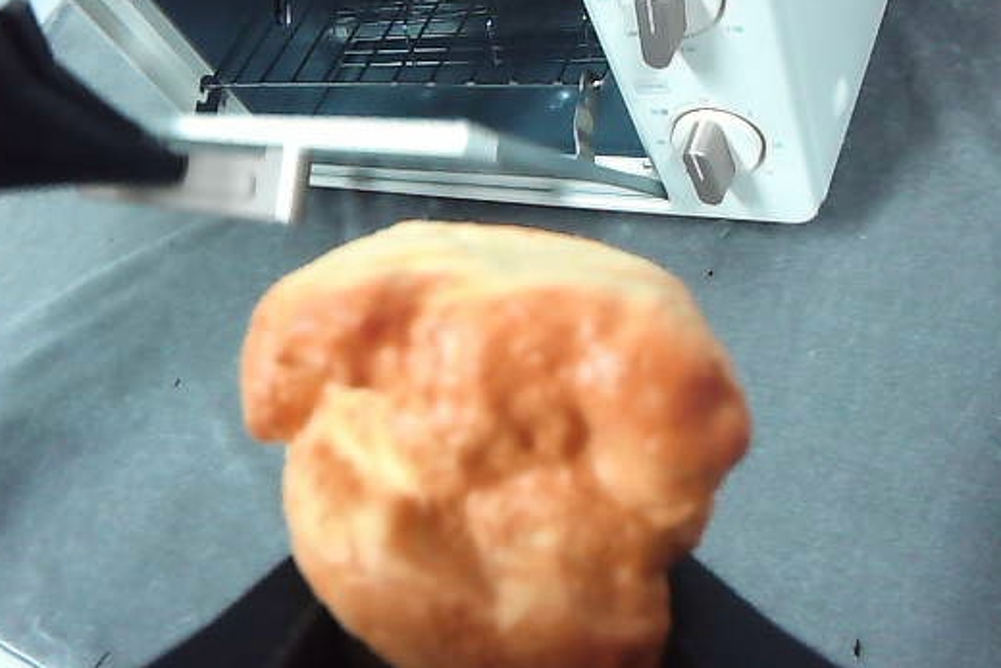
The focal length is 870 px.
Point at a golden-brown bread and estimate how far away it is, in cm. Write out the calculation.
Location: (503, 403)
Edges: (242, 358), (696, 540)
Size in pixels = √((696 − 242)² + (540 − 358)²) = 489 px
True size ≈ 4.6 cm
Distance from the camera = focal length × true size / size in pixels = 870 × 4.6 / 489 = 8.2 cm
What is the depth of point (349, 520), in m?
0.076
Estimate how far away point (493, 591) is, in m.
0.074
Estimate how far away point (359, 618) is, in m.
0.076
